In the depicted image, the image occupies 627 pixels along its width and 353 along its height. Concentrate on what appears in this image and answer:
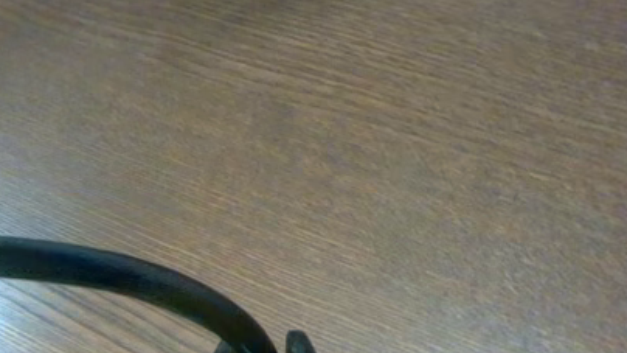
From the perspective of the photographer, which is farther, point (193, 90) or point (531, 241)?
point (193, 90)

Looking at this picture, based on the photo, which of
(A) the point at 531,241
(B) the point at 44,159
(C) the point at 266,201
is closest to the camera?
(A) the point at 531,241

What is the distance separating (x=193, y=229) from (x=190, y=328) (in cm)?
5.6

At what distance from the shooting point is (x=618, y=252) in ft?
0.826

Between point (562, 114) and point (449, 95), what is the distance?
0.181 ft

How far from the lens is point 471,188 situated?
0.265 meters

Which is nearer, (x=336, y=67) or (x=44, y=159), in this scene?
(x=336, y=67)

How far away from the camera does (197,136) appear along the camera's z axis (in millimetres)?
290

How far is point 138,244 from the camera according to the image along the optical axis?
29.0 centimetres

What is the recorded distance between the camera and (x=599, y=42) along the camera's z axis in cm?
26.1

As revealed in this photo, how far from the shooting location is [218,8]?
0.295 m

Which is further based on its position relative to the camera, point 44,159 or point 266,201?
point 44,159

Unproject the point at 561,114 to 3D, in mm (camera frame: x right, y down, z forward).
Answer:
(123, -31, 261)

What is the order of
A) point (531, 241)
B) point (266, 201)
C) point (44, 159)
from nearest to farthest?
point (531, 241)
point (266, 201)
point (44, 159)

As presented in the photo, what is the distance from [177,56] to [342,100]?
0.103 metres

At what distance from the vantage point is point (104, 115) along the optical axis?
0.987ft

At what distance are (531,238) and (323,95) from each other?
0.129m

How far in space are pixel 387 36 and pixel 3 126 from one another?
248mm

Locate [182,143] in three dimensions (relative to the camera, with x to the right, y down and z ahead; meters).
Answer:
(-0.077, -0.019, 0.291)

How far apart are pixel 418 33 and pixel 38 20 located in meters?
0.241

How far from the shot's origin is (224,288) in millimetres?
280

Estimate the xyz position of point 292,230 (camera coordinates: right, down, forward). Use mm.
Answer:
(-12, 30, 277)

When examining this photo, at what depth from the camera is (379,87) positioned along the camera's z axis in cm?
27.6
